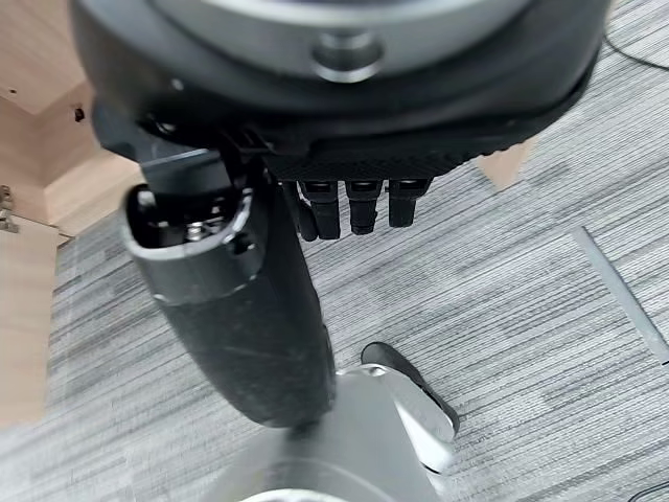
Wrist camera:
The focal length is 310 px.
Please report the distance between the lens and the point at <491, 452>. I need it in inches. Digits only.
20
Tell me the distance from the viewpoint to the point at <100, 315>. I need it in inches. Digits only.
31
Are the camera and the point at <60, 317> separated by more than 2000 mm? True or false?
False.
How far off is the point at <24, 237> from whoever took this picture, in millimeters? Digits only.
690
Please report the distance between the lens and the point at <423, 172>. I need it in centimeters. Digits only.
8
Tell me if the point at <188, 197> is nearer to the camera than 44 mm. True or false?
False.
